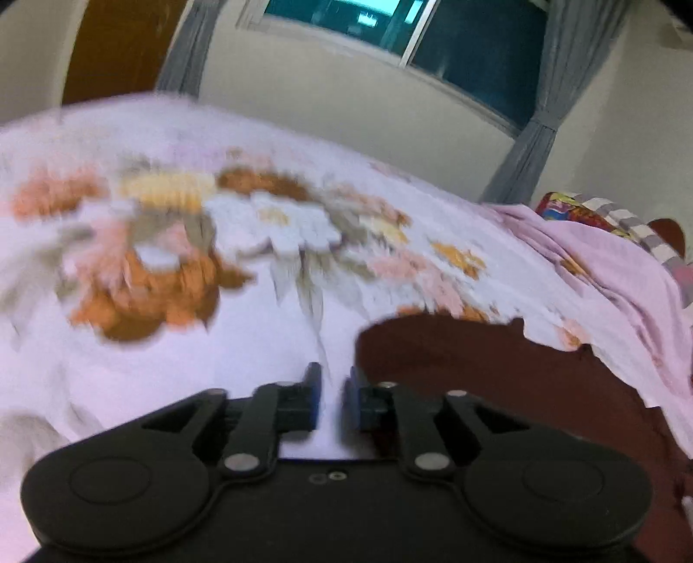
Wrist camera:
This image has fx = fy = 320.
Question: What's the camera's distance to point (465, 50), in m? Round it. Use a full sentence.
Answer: The camera is separated from point (465, 50) by 1.21m.

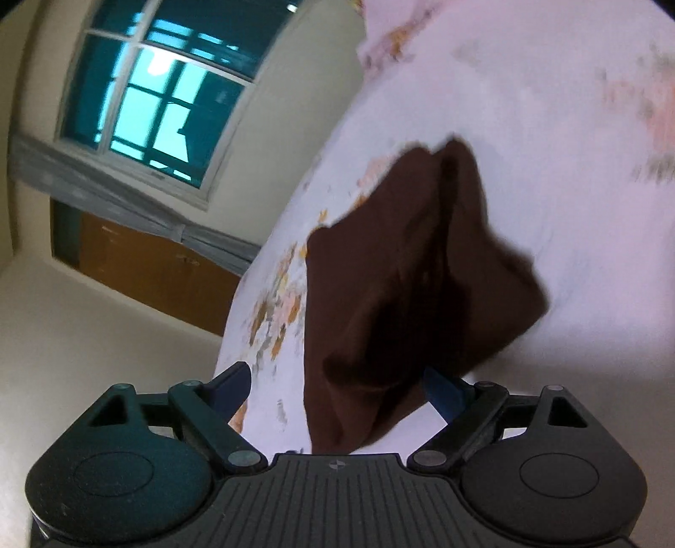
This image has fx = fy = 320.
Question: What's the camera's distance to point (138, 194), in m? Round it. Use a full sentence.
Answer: The camera is separated from point (138, 194) by 1.77m.

